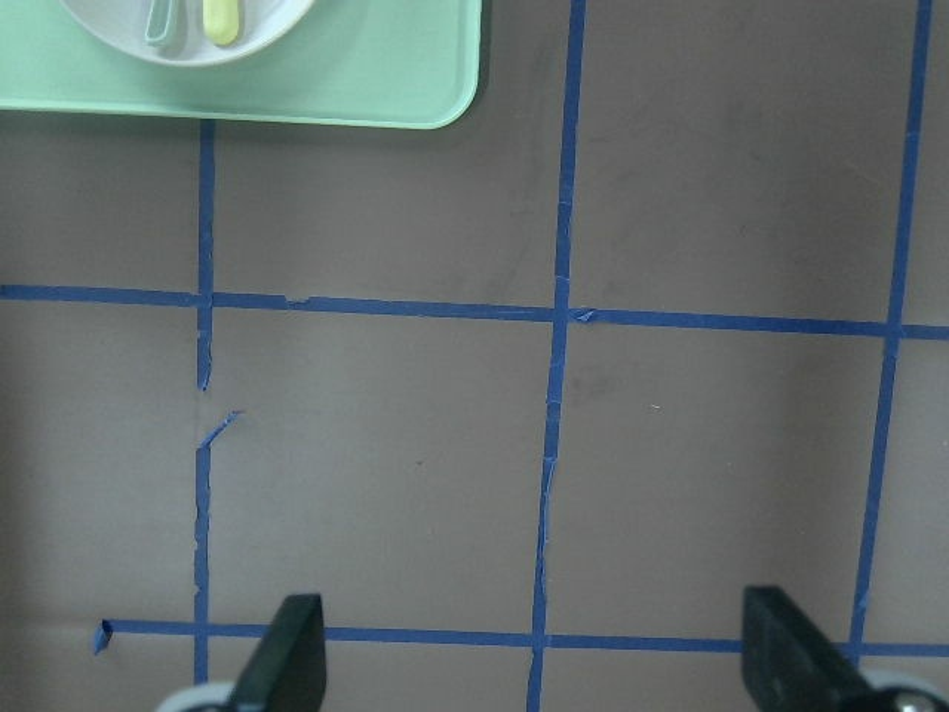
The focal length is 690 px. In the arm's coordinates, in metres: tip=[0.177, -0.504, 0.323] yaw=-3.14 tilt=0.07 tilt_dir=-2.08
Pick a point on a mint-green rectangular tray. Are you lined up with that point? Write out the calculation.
Mint-green rectangular tray: at (364, 63)
Spot straight below the gripper: (483, 421)
Gap right in the picture ≈ -0.075 m
Gap up in the picture ≈ 0.241 m
Picture right, in the arm's axes = (cos(yaw), sin(yaw)) = (cos(-3.14), sin(-3.14)) = (-1.000, -0.002)
Picture up, in the arm's axes = (-sin(yaw), cos(yaw)) = (0.002, -1.000)
Move = gap right · picture right + gap up · picture up = -0.075 · (-1.000, -0.002) + 0.241 · (0.002, -1.000) = (0.075, -0.241) m
Goal = tip + move = (0.177, -0.504) + (0.075, -0.241) = (0.252, -0.745) m
Length of the move = √(0.075² + (-0.241)²) = 0.252 m
Lined up (within 0.02 m)? 0.252 ≥ 0.02, so no
